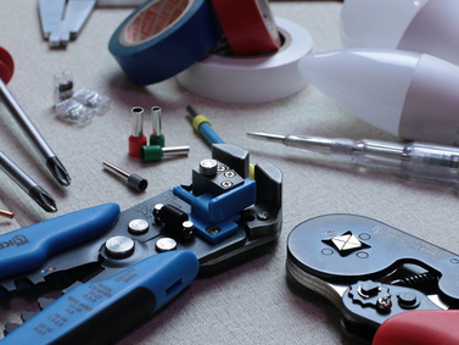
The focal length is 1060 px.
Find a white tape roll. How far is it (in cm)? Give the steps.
Location: (252, 71)
Edges: (189, 90), (311, 51)
Size in pixels = sqrt((311 - 189)^2 + (90 - 51)^2) = 128 px
Actual size: about 5.1 cm
Distance from the camera = focal length * actual size / size in pixels = 1060 * 5.1 / 128 = 42.2 cm
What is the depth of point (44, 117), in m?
0.413
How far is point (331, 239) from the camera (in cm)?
33.2
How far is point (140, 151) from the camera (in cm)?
38.7
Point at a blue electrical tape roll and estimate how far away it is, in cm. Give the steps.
Location: (166, 34)
Edges: (122, 68), (210, 0)
Size in pixels = sqrt((210 - 122)^2 + (68 - 0)^2) = 111 px
Actual size: about 4.4 cm
Distance from the camera = focal length * actual size / size in pixels = 1060 * 4.4 / 111 = 42.0 cm
